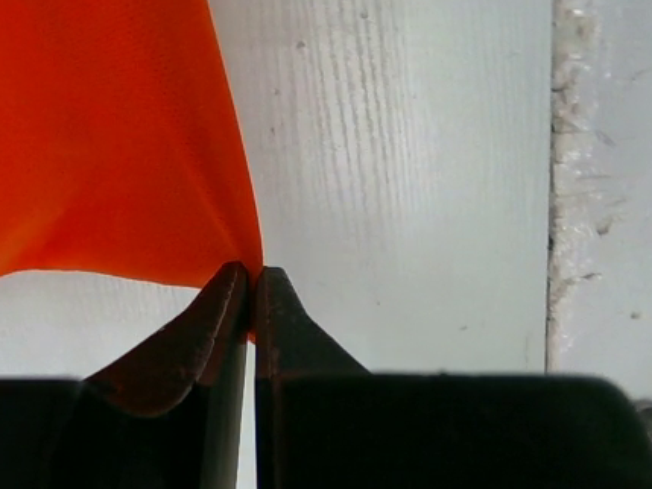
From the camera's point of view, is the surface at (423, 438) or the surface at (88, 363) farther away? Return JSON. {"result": "surface at (88, 363)"}
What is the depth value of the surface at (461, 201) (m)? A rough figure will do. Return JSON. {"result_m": 0.27}
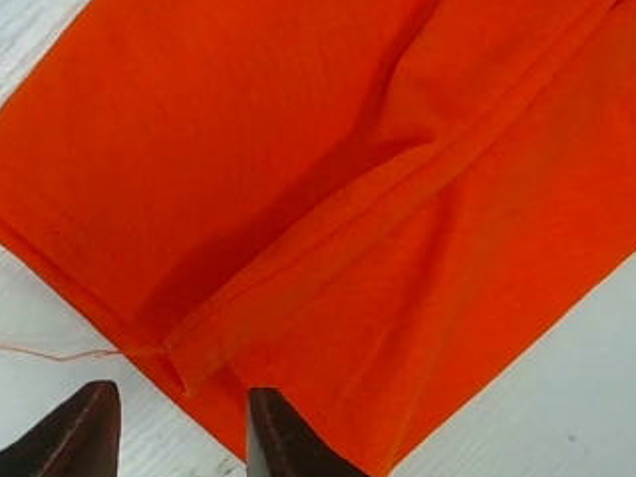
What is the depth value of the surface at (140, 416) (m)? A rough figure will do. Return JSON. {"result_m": 0.28}
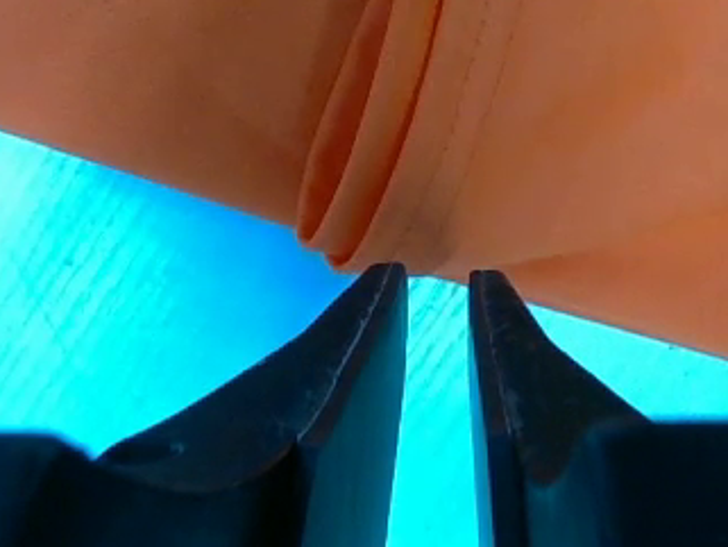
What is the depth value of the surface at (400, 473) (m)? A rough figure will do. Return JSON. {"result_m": 0.21}
